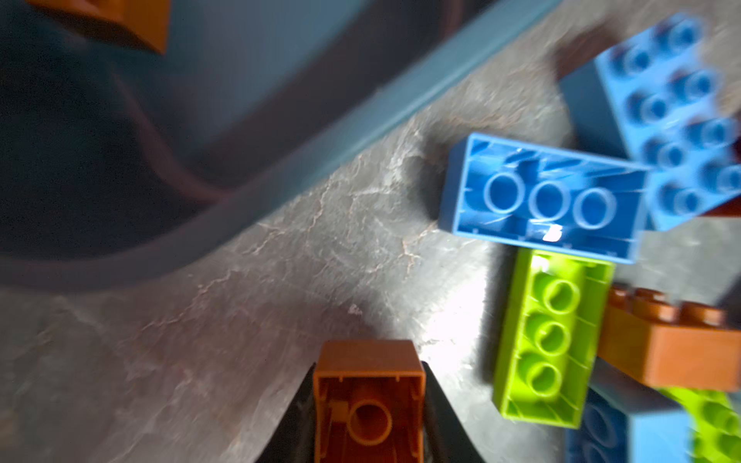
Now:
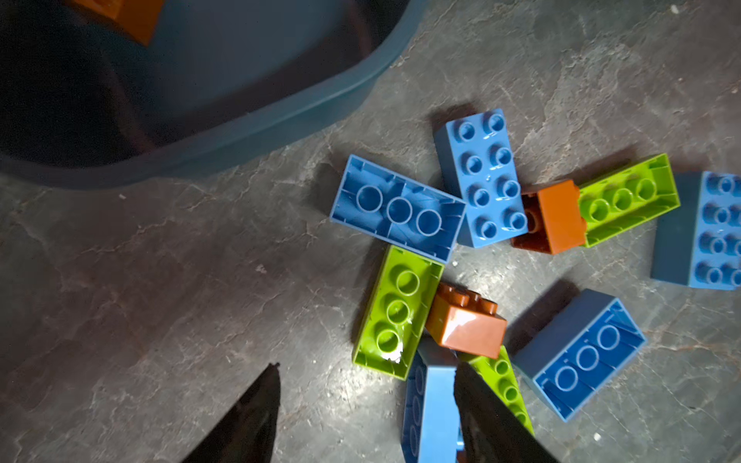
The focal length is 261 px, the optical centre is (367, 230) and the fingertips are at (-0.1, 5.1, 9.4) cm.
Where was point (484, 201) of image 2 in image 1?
[676, 160]
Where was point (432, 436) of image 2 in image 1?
out of view
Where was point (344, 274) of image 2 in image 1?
[460, 296]
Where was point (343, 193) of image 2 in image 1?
[465, 192]
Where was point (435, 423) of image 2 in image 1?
out of view
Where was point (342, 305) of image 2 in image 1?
[465, 337]
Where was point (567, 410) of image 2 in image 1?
out of view
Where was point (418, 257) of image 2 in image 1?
[577, 260]
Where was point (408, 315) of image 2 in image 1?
[567, 339]
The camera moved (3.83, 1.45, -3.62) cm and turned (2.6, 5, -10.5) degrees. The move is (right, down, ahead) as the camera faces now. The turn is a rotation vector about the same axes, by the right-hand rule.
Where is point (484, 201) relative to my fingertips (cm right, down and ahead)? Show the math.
Match in image 1: (676, 160)
Lens distortion: small
Corrected for the turn = (676, 160) rotated by (-2.6, -5, 10.5) degrees = (630, 228)
Disparity in x = 630 - 484 = 146 px
Pixels from centre = 630 - 367 = 263 px
Depth = (focal length · move right - pixels from centre · move ahead) / disparity = (261 · 3.83 - 263 · (-3.62)) / 146 = (999.63 - (-952.06)) / 146 = 1951.69 / 146 = 13.4 cm
Right of the camera = (x - centre x) · depth / focal length = (484 - 367) · 13.4 / 261 = 6.0 cm
Down from the camera = (y - centre y) · depth / focal length = (201 - 230) · 13.4 / 261 = -1.5 cm
From the fingertips = (right, down, depth) - fingertips = (6.0, -1.5, 13.4) - (-0.1, 5.1, 9.4) = (6.1, -6.6, 4.0) cm
Between the fingers? no
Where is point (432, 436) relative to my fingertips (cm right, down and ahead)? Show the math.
Match in image 1: out of view, so can't triangulate
Depth ≈ 12.8 cm
Right of the camera ≈ 3.2 cm
Down from the camera ≈ 9.5 cm
From the fingertips = (right, down, depth) - fingertips = (3.2, 9.5, 12.8) - (-0.1, 5.1, 9.4) = (3.3, 4.4, 3.4) cm
Between the fingers? no
